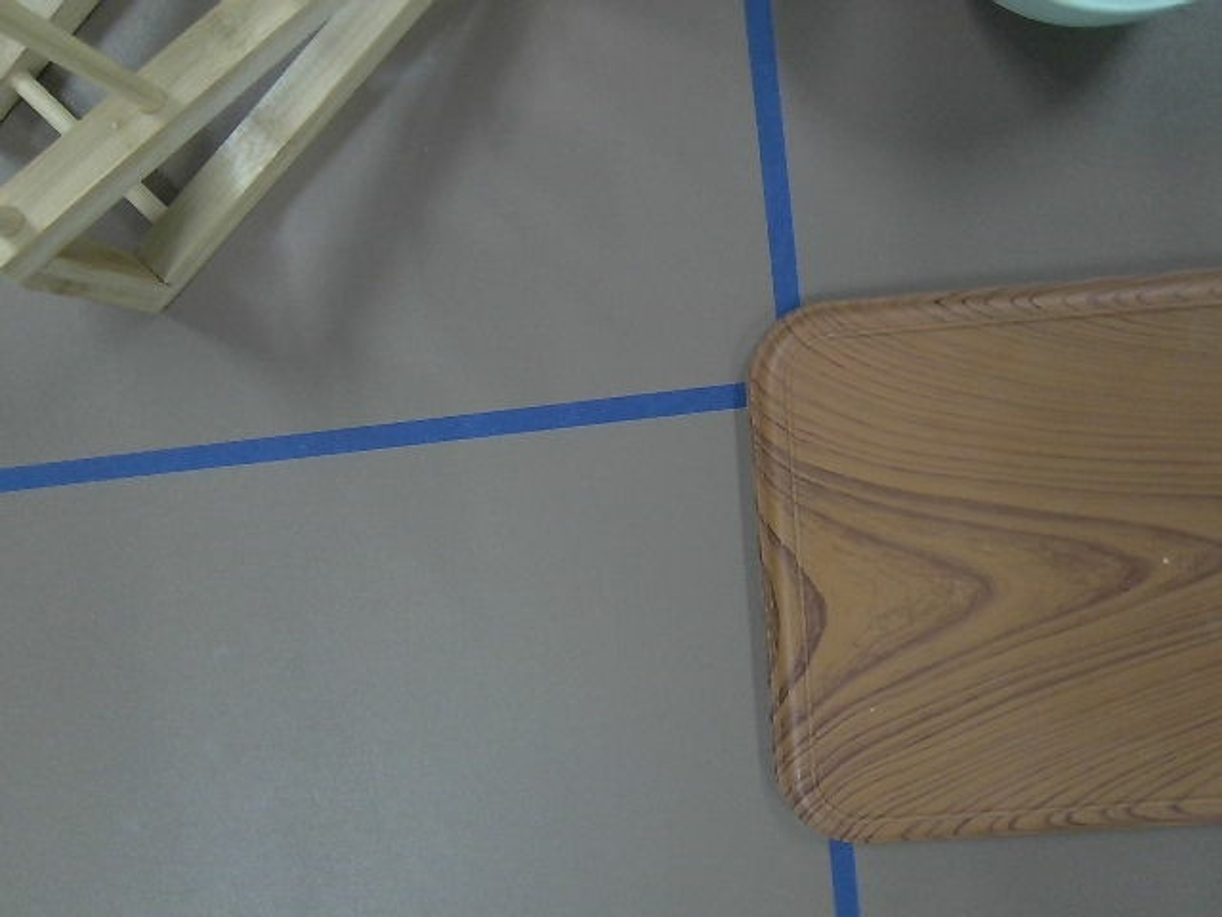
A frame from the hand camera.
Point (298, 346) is 0.0 centimetres above the table.
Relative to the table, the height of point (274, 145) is 1.8 centimetres.
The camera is 35.9 centimetres above the table.
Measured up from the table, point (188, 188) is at 1.7 centimetres.
